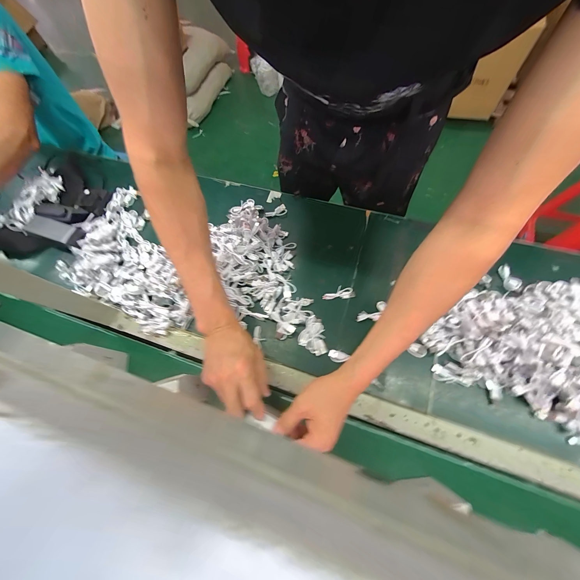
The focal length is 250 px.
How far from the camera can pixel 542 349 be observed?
0.39 metres

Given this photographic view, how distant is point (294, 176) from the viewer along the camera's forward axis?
0.67 meters

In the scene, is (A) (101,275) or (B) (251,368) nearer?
(B) (251,368)

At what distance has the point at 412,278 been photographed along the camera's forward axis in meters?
0.32

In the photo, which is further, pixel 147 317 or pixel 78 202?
pixel 78 202

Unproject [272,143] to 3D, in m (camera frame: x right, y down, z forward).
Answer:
(-0.133, -1.095, 1.870)

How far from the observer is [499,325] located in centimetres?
40.6

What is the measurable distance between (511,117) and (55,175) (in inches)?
38.28

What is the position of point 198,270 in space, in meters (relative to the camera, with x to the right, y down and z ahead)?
(-0.135, -0.029, 0.371)

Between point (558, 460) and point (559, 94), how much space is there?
1.680 feet

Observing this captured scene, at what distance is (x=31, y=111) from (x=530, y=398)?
1.28 meters

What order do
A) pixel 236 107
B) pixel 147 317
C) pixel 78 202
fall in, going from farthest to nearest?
pixel 236 107, pixel 78 202, pixel 147 317

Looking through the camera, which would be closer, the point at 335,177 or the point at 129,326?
the point at 129,326

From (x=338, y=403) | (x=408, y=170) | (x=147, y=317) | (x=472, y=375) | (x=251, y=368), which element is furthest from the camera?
(x=408, y=170)

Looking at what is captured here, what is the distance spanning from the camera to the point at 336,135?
554mm

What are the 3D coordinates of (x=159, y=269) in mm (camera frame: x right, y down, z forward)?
(-284, -44, 542)

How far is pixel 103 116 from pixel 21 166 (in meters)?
1.88

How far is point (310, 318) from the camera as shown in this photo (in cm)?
50.0

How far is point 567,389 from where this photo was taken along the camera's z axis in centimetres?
38.5

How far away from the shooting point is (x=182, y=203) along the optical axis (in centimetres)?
34.5

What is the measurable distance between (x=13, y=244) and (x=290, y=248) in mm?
724

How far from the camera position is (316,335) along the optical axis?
484 millimetres

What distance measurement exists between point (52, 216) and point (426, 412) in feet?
3.11
